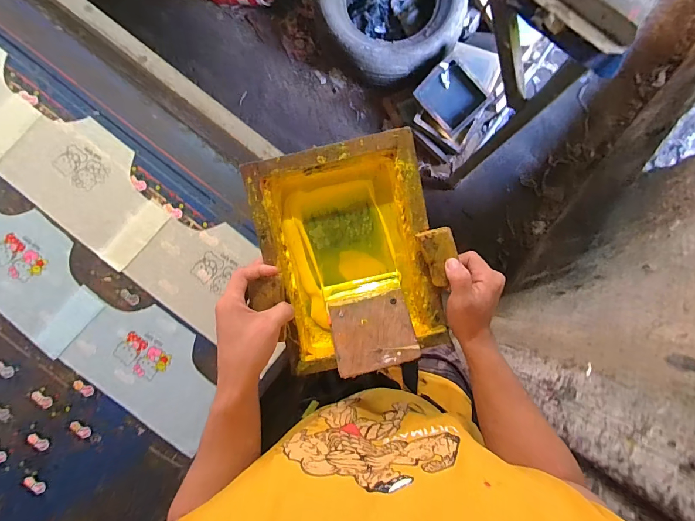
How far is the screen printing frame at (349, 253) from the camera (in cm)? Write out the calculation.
Endpoints: (352, 138), (351, 376)
Real span ≈ 29.8 cm
Span in pixels = sqrt((352 - 351)^2 + (376 - 138)^2) = 238 px
Focal length ≈ 350 px
Depth = focal length * real span / span in pixels = 350 * 29.8 / 238 = 43.8 cm
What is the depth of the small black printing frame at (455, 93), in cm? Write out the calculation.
Endpoints: (424, 78), (468, 123)
Real span ≈ 24.4 cm
Span in pixels = sqrt((468 - 424)^2 + (123 - 78)^2) = 63 px
Depth = focal length * real span / span in pixels = 350 * 24.4 / 63 = 135.6 cm
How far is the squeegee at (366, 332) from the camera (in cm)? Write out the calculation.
Endpoints: (359, 279), (381, 369)
Real span ≈ 11.7 cm
Span in pixels = sqrt((381 - 359)^2 + (369 - 279)^2) = 93 px
Depth = focal length * real span / span in pixels = 350 * 11.7 / 93 = 44.0 cm
